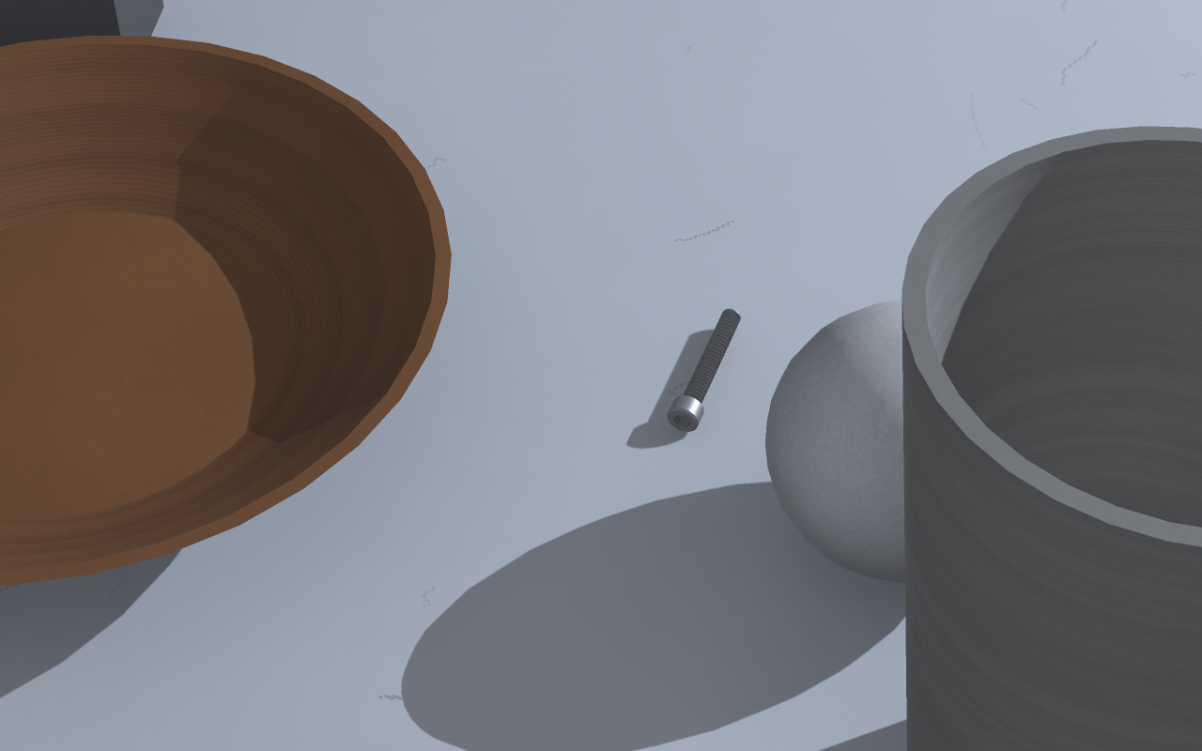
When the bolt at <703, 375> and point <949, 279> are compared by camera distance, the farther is the bolt at <703, 375>.
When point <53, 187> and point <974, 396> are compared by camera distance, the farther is point <53, 187>.
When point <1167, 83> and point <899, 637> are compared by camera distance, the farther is point <1167, 83>.
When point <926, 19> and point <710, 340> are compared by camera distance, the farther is point <926, 19>.
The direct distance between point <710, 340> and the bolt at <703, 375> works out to 0.010 meters.
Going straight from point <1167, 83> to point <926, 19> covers 0.057 meters.
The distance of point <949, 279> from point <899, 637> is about 0.104 meters.
